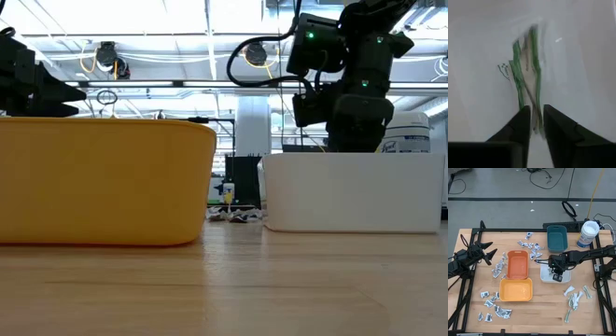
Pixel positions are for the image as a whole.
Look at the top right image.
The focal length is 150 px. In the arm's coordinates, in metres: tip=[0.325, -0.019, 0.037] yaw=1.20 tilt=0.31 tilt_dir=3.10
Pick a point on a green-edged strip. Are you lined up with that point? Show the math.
Green-edged strip: pixel (528, 77)
Going straight down, the gripper lands at: (536, 101)
Gap right in the image: about -0.008 m
Gap up in the image: about 0.023 m
Image right, in the arm's axes = (cos(yaw), sin(yaw)) = (cos(1.20), sin(1.20)) = (0.362, 0.932)
Image up, in the arm's axes = (-sin(yaw), cos(yaw)) = (-0.932, 0.362)
Move = gap right * image right + gap up * image up = -0.008 * (0.362, 0.932) + 0.023 * (-0.932, 0.362) = (-0.024, 0.001) m
New position = tip + move = (0.325, -0.019) + (-0.024, 0.001) = (0.301, -0.018) m
Length of the move = sqrt((-0.024)^2 + 0.001^2) = 0.024 m
Lined up (within 0.02 m)? 0.024 >= 0.02, so no
